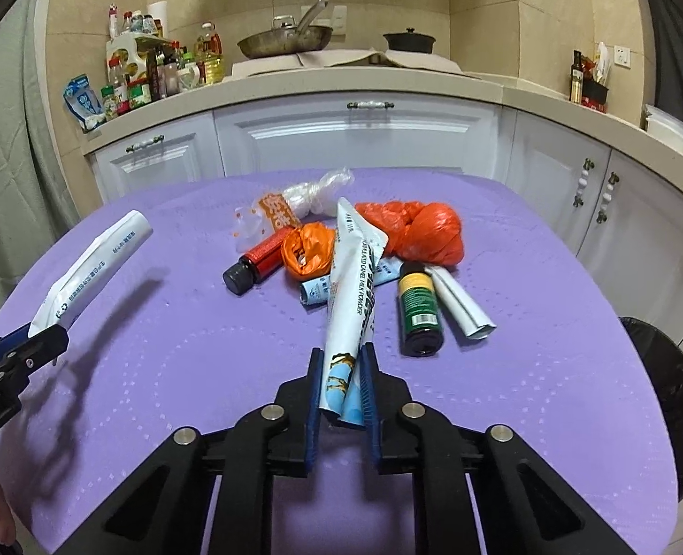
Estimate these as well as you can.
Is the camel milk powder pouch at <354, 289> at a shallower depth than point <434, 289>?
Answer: yep
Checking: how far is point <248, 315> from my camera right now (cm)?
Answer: 19.1 cm from the camera.
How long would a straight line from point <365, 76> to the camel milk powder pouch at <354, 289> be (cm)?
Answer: The distance is about 67.1 cm.
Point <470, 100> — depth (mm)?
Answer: I'd say 643 mm.
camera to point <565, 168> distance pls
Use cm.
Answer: 49.4 cm, roughly.
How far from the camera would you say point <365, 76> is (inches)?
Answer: Around 22.7 in.
